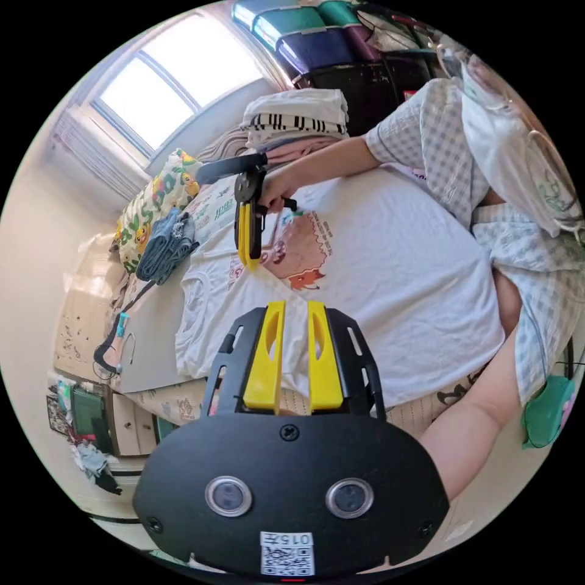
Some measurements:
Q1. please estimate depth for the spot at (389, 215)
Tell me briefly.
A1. Estimated at 32.0 cm.

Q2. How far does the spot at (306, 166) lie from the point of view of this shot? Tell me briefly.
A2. Roughly 35.2 cm from the viewpoint.

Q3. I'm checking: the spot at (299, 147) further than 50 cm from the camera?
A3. yes

